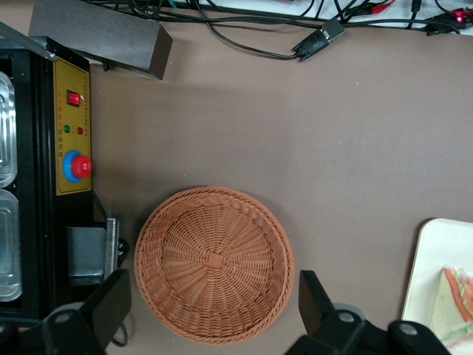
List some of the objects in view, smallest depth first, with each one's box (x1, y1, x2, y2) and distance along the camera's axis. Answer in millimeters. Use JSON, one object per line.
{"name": "black yellow control box", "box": [0, 38, 96, 325], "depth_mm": 462}
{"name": "clear plastic container", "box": [0, 72, 17, 188], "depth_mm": 464}
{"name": "wrapped sandwich", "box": [429, 268, 473, 348], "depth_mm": 479}
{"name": "dark gray rectangular box", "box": [29, 0, 172, 79], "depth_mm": 484}
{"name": "clear plastic container", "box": [0, 189, 22, 302], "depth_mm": 496}
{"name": "black cable connector", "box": [293, 18, 344, 61], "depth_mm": 505}
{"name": "white tray", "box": [402, 219, 473, 355], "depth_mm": 526}
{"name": "brown wicker basket", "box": [135, 186, 294, 344], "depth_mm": 551}

